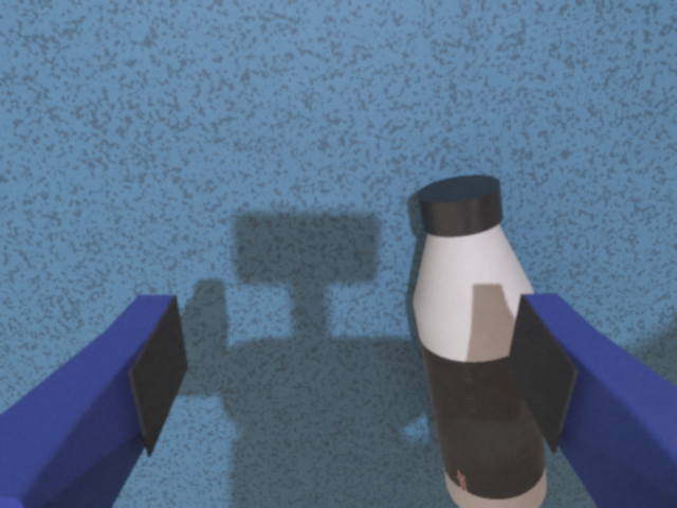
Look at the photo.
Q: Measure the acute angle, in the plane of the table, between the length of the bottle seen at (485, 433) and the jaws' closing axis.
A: Around 77°
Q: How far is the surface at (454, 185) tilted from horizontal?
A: Around 90°
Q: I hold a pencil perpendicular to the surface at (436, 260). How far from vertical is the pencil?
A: Around 62°
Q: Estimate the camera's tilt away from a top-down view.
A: Around 23°
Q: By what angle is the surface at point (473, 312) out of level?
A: Around 24°
